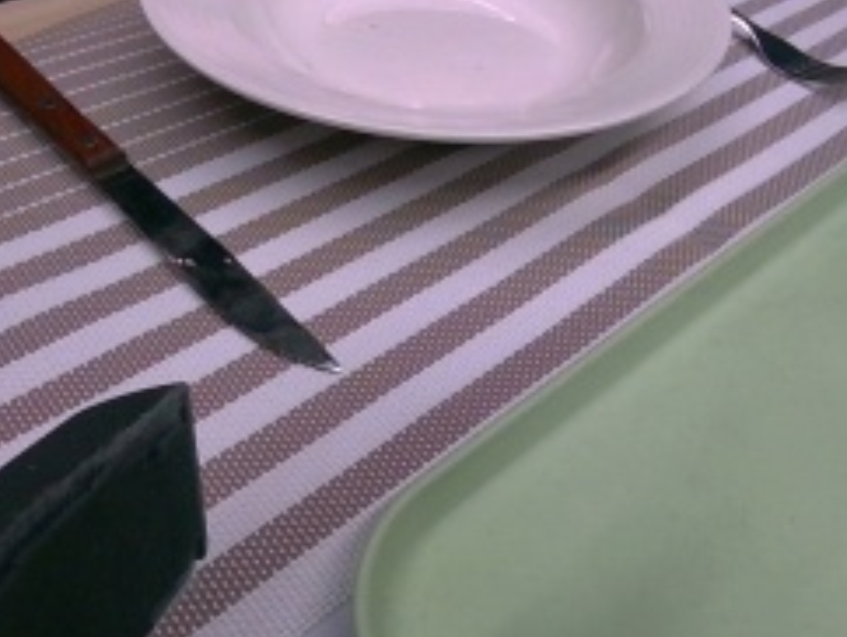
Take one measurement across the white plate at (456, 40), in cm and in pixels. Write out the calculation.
Physical size ≈ 18.5 cm
Edges: (166, 40), (726, 40)
Size in pixels = 726 − 166 = 560 px
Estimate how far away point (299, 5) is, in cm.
29.8
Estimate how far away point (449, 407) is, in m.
0.196
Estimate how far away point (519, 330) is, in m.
0.215
